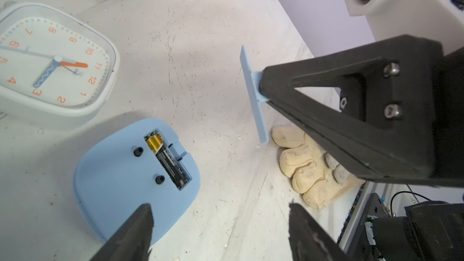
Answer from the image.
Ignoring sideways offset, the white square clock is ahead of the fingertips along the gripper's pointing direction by 0.102 metres.
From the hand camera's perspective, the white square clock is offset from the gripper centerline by 0.040 metres up.
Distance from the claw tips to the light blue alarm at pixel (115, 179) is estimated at 0.106 metres.
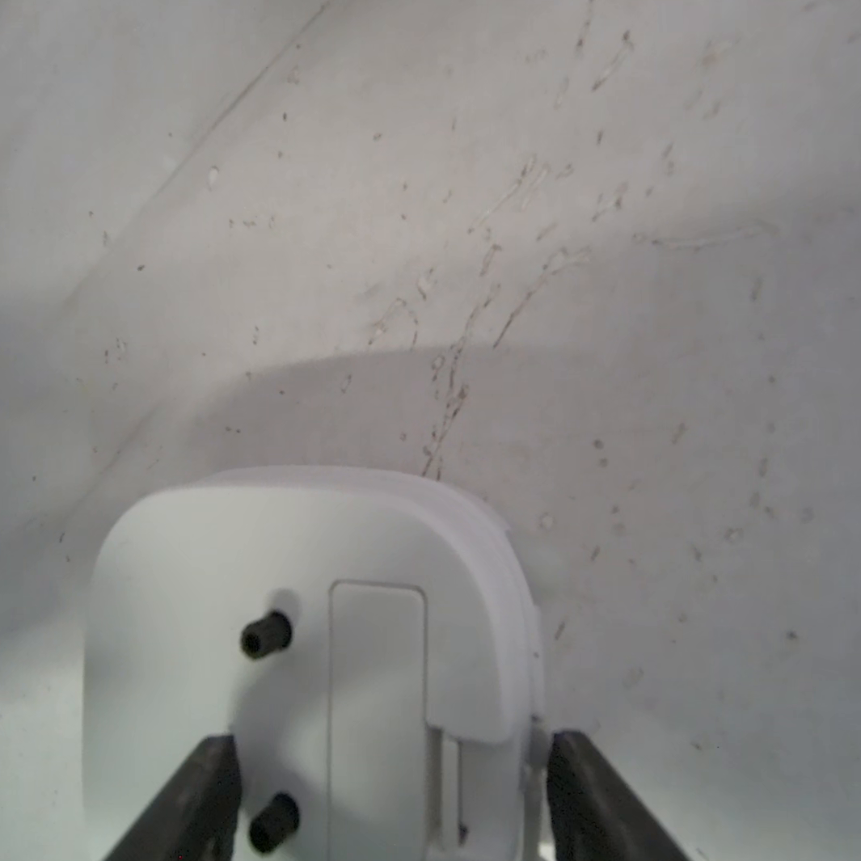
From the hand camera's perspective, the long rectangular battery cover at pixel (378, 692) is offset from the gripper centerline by 0.014 metres up.
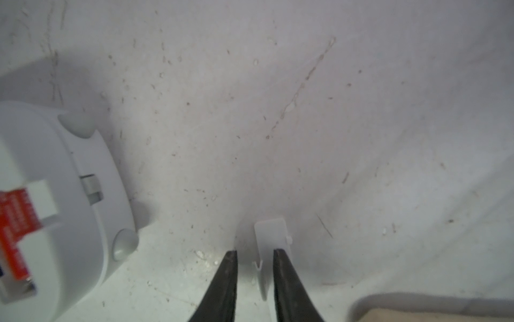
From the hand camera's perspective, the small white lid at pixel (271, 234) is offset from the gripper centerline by 0.009 metres up.
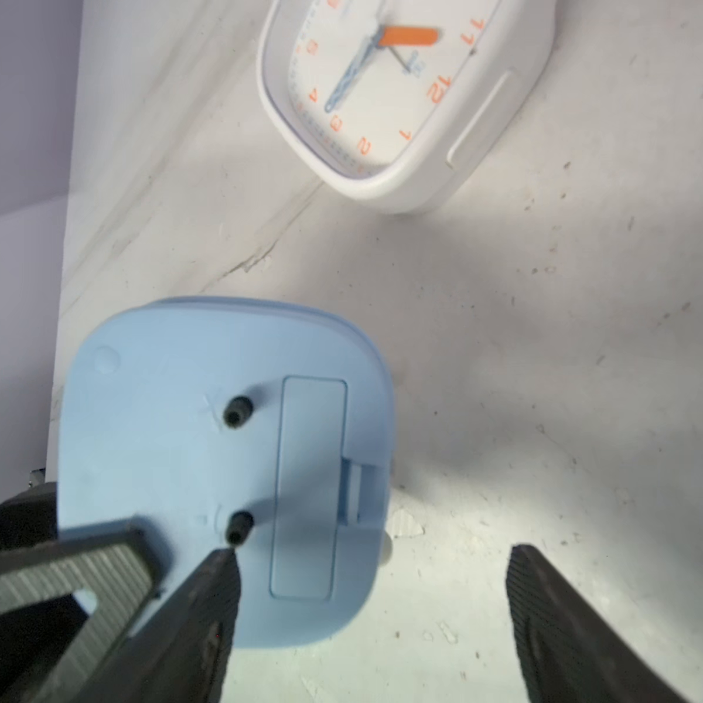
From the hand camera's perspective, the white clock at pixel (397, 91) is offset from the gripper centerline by 0.099 metres up.
